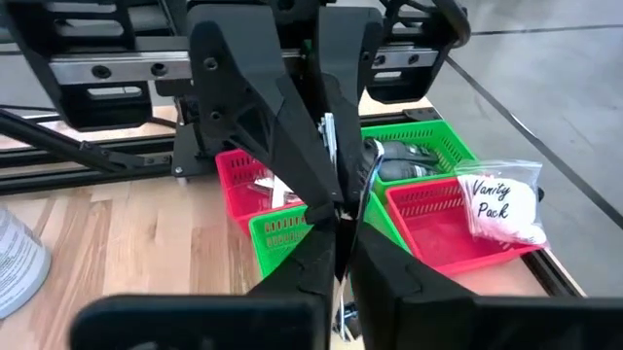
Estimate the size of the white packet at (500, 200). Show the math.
True size ≈ 9.3 cm
Edges: (497, 160), (504, 241)
Size in pixels = √((504 - 497)² + (241 - 160)²) = 81 px
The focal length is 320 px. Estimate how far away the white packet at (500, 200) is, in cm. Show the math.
Depth = focal length · true size / size in pixels = 320 · 9.3 / 81 = 36.7 cm
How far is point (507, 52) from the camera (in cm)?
295.4
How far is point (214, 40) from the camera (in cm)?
10.9
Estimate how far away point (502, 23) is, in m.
3.442
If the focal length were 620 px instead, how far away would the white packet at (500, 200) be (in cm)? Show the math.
Depth = focal length · true size / size in pixels = 620 · 9.3 / 81 = 71.2 cm
